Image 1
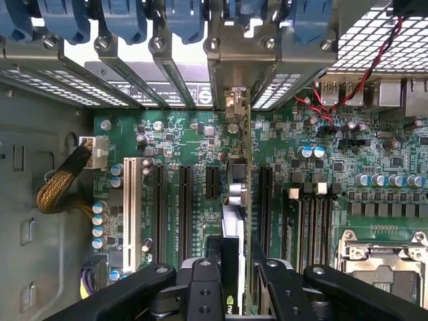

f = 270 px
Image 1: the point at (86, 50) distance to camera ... 3.9 in
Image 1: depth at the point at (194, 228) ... 8.1 in
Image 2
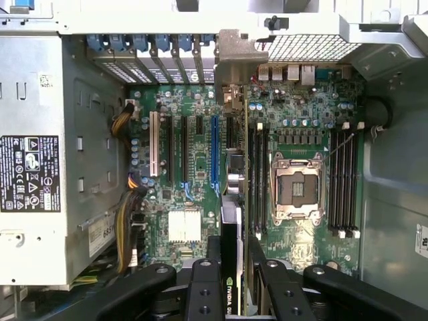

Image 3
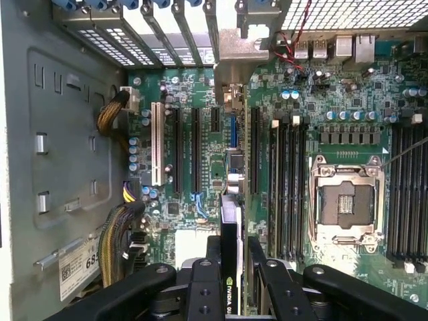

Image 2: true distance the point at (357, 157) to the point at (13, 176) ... 15.5 in
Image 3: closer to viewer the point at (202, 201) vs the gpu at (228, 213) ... the gpu at (228, 213)
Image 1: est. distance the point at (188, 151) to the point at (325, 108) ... 4.2 in
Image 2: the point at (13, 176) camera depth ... 8.6 in
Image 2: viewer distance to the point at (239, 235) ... 5.7 in
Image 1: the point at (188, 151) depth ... 8.0 in
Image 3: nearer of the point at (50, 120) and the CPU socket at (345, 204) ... the point at (50, 120)
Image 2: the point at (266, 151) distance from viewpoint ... 14.0 in
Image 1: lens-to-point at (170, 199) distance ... 8.1 in
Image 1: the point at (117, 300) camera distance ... 3.3 in
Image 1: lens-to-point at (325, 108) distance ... 7.6 in
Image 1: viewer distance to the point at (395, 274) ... 8.0 in
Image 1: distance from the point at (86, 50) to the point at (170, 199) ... 5.1 in
